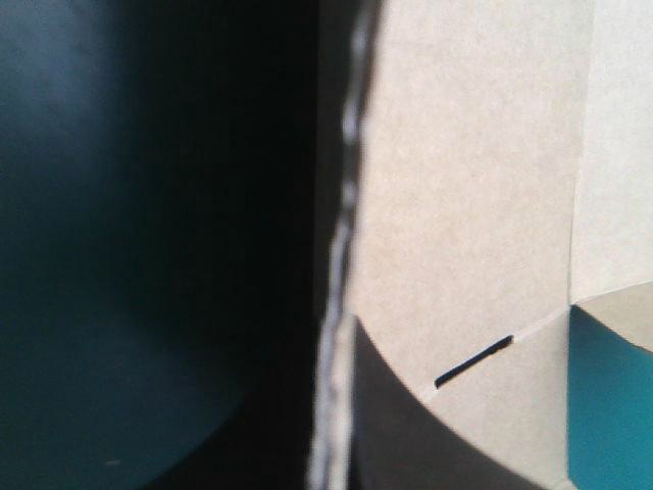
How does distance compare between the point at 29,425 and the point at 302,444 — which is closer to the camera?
the point at 302,444

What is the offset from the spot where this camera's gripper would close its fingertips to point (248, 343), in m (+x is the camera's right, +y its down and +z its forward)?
(-0.031, 0.017, 0.080)

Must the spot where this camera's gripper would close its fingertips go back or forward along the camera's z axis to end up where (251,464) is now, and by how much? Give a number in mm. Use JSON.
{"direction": "back", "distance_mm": 57}

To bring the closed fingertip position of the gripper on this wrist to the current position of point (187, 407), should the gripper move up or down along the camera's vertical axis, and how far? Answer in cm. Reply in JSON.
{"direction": "down", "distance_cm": 3.9}

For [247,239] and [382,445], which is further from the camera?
[247,239]

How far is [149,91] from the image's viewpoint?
16.6 cm

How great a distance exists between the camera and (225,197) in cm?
18.5

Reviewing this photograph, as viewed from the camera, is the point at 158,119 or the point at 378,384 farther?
the point at 158,119

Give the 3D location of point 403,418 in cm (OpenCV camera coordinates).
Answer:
(1.2, 2.9, 7.5)

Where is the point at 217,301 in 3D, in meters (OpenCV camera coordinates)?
(-0.039, 0.031, 0.190)

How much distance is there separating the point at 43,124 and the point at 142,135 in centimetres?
2.8

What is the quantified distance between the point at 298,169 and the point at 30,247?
0.094 m

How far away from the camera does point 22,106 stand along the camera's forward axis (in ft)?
0.490

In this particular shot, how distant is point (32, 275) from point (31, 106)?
52 millimetres

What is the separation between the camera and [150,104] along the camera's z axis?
16.7cm

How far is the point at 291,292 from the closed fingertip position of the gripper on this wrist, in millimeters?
87

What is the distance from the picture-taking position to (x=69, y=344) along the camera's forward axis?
0.552ft

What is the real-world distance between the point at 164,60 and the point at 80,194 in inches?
2.02

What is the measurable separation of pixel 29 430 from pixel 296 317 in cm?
9.9

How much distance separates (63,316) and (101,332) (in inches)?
0.51

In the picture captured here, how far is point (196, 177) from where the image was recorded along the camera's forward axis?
179mm

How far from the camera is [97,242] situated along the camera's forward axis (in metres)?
0.167

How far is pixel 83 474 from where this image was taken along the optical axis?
0.580ft

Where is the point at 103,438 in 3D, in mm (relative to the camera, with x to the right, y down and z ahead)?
(-76, 77, 178)

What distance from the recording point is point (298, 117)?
0.193m
